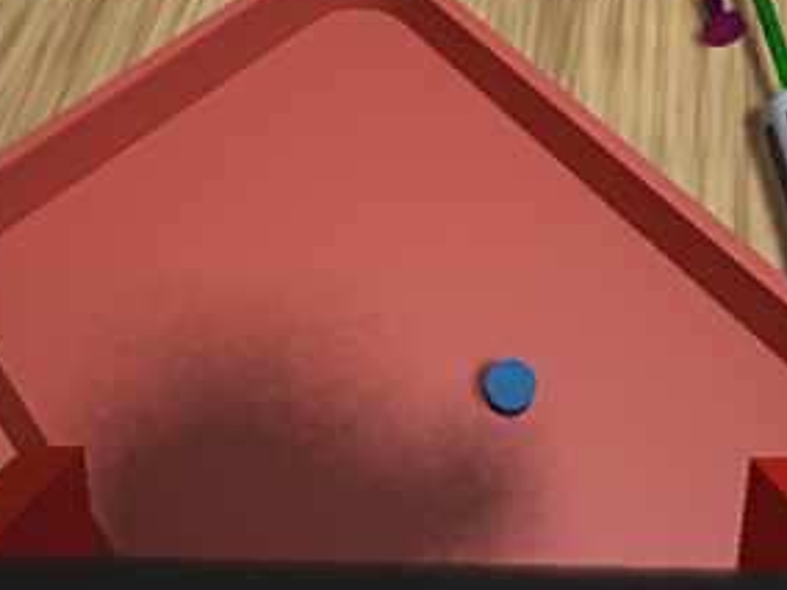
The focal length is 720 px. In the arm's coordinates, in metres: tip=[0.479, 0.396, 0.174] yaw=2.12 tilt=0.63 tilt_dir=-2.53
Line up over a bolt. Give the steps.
Bolt: at (721, 23)
Going straight down, the gripper lands at: (433, 544)
Error right in the image: about 0.104 m
Error up in the image: about 0.177 m
Image right, in the arm's axes = (cos(yaw), sin(yaw)) = (cos(2.12), sin(2.12)) = (-0.522, 0.853)
Image up, in the arm's axes = (-sin(yaw), cos(yaw)) = (-0.853, -0.522)
Move = error right * image right + error up * image up = 0.104 * (-0.522, 0.853) + 0.177 * (-0.853, -0.522) = (-0.205, -0.004) m
New position = tip + move = (0.479, 0.396) + (-0.205, -0.004) = (0.274, 0.392) m
Length of the move = sqrt((-0.205)^2 + (-0.004)^2) = 0.205 m
Lined up to begin with (within 0.02 m)? 0.205 >= 0.02, so no
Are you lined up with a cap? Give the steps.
Cap: at (511, 389)
Going straight down, the gripper lands at: (433, 544)
Error right in the image: about 0.022 m
Error up in the image: about 0.043 m
Image right, in the arm's axes = (cos(yaw), sin(yaw)) = (cos(2.12), sin(2.12)) = (-0.522, 0.853)
Image up, in the arm's axes = (-sin(yaw), cos(yaw)) = (-0.853, -0.522)
Move = error right * image right + error up * image up = 0.022 * (-0.522, 0.853) + 0.043 * (-0.853, -0.522) = (-0.048, -0.004) m
New position = tip + move = (0.479, 0.396) + (-0.048, -0.004) = (0.431, 0.392) m
Length of the move = sqrt((-0.048)^2 + (-0.004)^2) = 0.048 m
Lined up (within 0.02 m)? 0.048 >= 0.02, so no
